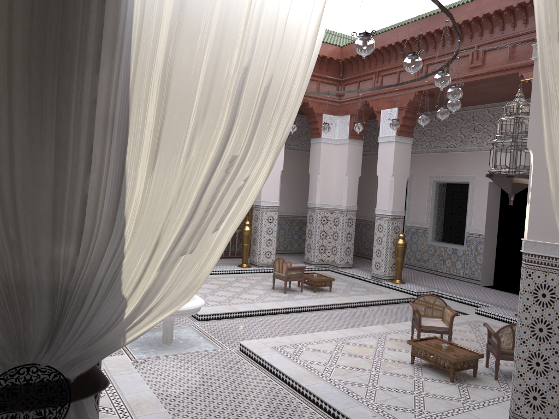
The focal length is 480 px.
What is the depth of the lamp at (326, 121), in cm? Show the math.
Edges: (327, 95), (327, 133)
Actual size ~ 32.5 cm
Size in pixels = 133 - 95 = 38 px
Depth = focal length * actual size / size in pixels = 480 * 32.5 / 38 = 410.5 cm
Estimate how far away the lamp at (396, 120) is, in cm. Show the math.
Edges: (396, 88), (396, 130)
Actual size ~ 32.8 cm
Size in pixels = 130 - 88 = 42 px
Depth = focal length * actual size / size in pixels = 480 * 32.8 / 42 = 374.9 cm
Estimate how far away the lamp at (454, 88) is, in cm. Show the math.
Edges: (459, 54), (453, 114)
Actual size ~ 34.8 cm
Size in pixels = sqrt((459 - 453)**2 + (114 - 54)**2) = 60 px
Depth = focal length * actual size / size in pixels = 480 * 34.8 / 60 = 278.4 cm
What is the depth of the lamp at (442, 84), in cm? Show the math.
Edges: (444, 69), (442, 121)
Actual size ~ 33.7 cm
Size in pixels = sqrt((444 - 442)**2 + (121 - 69)**2) = 52 px
Depth = focal length * actual size / size in pixels = 480 * 33.7 / 52 = 311.1 cm
